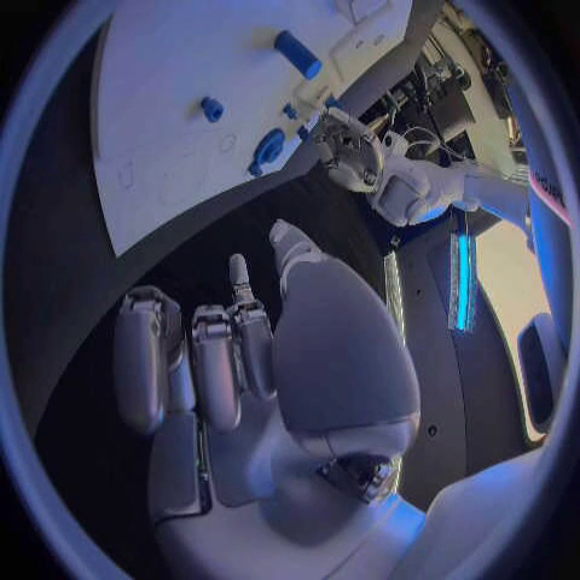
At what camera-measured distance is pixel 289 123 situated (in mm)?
221

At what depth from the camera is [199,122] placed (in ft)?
0.332

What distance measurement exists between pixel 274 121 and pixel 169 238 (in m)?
0.219

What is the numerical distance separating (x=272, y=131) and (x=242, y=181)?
3.80 inches

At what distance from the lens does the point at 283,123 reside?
20.9 centimetres

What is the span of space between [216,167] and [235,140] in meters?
0.037

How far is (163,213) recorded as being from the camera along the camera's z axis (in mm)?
154

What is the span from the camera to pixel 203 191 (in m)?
0.196

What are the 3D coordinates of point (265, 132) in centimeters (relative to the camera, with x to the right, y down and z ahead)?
(-3.2, -18.6, 19.7)

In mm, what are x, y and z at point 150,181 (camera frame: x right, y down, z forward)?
(-124, -79, 105)

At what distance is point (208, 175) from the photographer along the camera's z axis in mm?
179

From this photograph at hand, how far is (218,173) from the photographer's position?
0.631 ft

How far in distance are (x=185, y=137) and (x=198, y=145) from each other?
2.4 cm

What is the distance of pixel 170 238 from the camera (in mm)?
225

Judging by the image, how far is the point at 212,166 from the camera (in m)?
0.169

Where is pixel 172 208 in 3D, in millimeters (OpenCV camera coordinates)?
(-142, -81, 163)
